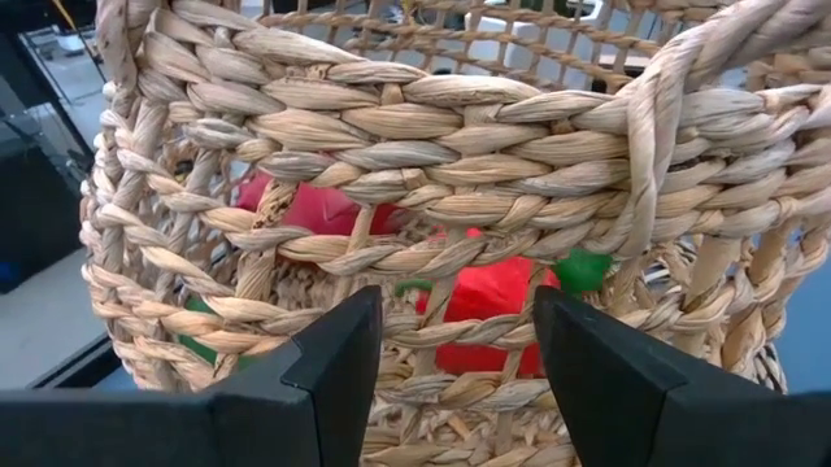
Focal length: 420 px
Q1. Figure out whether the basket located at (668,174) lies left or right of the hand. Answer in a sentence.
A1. The answer is right.

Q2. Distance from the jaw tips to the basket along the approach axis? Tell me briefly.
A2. Approx. 0.5 centimetres.

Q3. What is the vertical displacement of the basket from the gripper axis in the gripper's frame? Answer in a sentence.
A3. Go 3.5 centimetres up.

